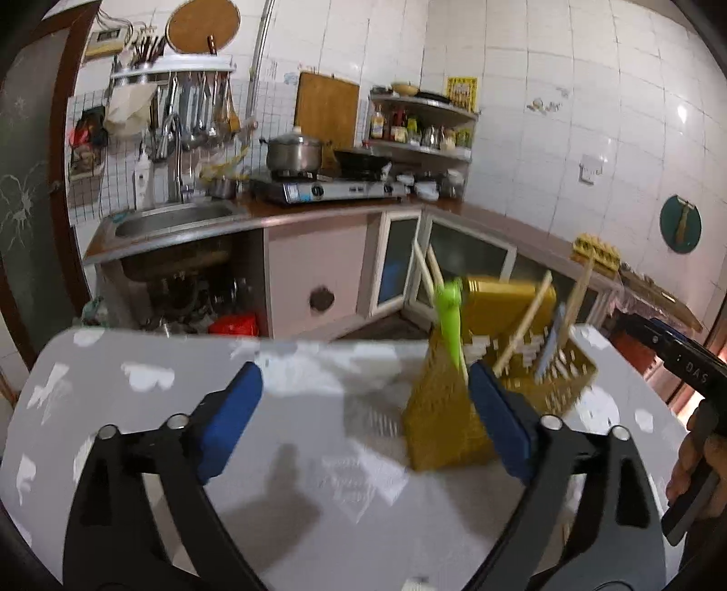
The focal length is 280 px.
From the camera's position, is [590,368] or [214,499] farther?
[590,368]

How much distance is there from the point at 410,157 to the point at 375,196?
87.0cm

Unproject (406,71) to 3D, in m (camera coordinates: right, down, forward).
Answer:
(0.328, -1.643, 1.630)

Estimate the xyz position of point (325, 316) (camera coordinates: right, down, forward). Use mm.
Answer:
(-189, 132, 1379)

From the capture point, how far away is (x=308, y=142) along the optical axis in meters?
1.026

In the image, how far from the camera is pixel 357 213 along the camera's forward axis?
4.029 feet

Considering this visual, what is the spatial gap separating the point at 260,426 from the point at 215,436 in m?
0.201

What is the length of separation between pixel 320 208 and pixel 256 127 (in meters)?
0.593

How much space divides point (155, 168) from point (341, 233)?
36.45 inches

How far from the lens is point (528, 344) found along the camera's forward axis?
25.0cm

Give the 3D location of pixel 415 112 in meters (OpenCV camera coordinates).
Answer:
(0.359, -1.207, 1.625)

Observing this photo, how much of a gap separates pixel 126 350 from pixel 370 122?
1.859 meters

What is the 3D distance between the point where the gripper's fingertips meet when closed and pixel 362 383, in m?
0.193

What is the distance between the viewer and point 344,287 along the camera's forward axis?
1.392 meters

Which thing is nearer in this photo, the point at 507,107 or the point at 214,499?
the point at 214,499

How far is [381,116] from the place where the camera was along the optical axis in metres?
1.610

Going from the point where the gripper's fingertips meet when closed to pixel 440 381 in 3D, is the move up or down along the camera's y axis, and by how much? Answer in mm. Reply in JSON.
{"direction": "down", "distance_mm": 38}

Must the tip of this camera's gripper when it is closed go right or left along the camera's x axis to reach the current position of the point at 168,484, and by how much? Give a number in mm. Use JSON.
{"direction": "left", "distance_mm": 46}

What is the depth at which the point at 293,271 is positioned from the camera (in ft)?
3.623

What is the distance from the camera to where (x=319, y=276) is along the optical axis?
123.2 centimetres

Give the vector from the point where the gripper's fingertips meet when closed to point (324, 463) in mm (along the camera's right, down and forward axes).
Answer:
(-35, 122, 86)

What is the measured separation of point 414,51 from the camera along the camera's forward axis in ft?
5.149

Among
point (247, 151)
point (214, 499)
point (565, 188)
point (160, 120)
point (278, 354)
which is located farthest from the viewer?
point (565, 188)

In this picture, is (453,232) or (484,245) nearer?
(484,245)

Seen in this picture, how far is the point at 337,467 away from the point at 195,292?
41.57 inches

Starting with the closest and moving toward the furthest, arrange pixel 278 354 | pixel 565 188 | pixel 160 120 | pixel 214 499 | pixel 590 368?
1. pixel 214 499
2. pixel 590 368
3. pixel 278 354
4. pixel 160 120
5. pixel 565 188

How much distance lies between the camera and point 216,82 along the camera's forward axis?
2.881 feet
